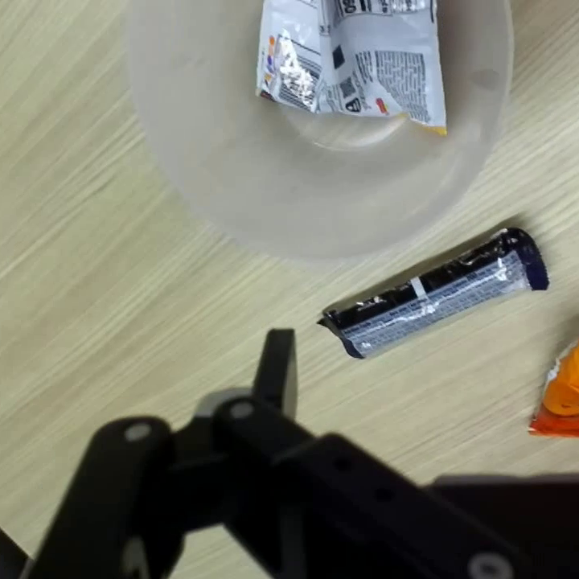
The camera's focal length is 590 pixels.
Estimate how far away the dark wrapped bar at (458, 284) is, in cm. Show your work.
Real size ~ 15.3 cm
Opposite edges: (332, 332), (540, 253)
Apparent size = sqrt((540 - 332)**2 + (332 - 253)**2) = 222 px
Depth = focal length * real size / apparent size = 590 * 15.3 / 222 = 40.7 cm
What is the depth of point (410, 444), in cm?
46.8
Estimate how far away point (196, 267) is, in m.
0.454
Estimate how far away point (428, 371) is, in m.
0.439
